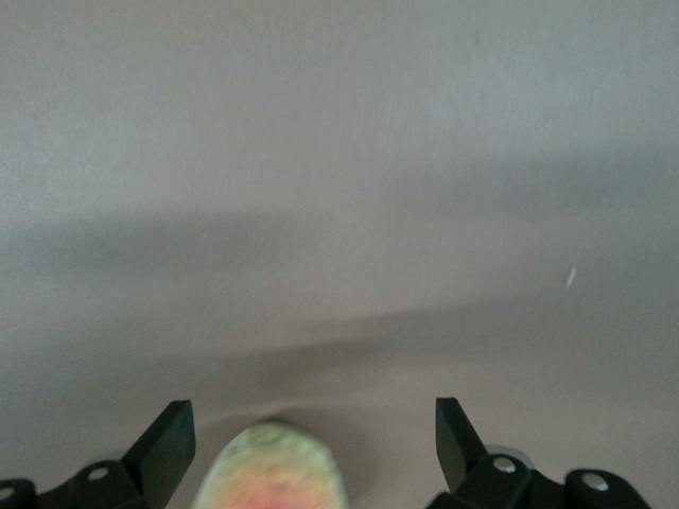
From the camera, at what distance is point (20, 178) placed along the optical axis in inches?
8.08

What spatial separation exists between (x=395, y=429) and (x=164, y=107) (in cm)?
22.1

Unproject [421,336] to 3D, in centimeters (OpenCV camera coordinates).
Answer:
(4.6, 4.7, 23.7)

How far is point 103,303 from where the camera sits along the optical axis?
0.220 metres

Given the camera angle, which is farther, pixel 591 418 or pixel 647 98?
pixel 591 418

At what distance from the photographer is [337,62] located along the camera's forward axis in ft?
0.669

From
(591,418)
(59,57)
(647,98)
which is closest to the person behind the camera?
(59,57)

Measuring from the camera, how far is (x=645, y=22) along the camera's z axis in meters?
0.209

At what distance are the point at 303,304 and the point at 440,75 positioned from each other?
0.140 metres

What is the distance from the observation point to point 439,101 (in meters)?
0.211

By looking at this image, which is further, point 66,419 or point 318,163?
point 66,419

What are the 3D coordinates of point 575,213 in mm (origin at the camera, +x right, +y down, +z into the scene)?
(130, -24, 228)

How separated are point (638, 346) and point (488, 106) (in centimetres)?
17.2

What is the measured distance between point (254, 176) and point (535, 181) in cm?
15.1

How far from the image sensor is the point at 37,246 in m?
0.213

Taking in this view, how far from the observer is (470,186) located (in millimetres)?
220

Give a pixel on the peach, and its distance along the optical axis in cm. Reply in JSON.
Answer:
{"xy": [278, 472], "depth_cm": 20.8}

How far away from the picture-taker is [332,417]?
9.58 inches
